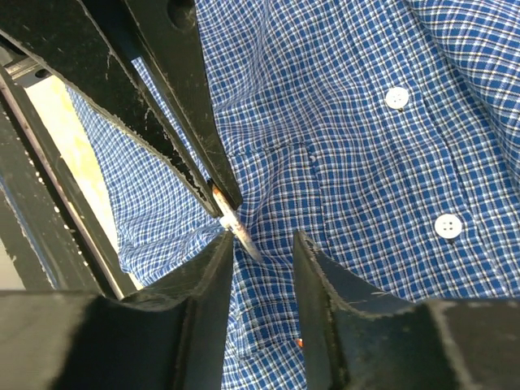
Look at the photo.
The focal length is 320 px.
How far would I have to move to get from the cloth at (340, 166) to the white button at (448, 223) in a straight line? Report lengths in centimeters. Just about 6.9 cm.
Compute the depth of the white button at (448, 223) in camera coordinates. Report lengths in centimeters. 17.7 cm, roughly.
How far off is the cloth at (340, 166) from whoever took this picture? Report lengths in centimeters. The camera is 19.8 cm from the cloth at (340, 166).
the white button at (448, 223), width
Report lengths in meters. I'd estimate 0.013 m.
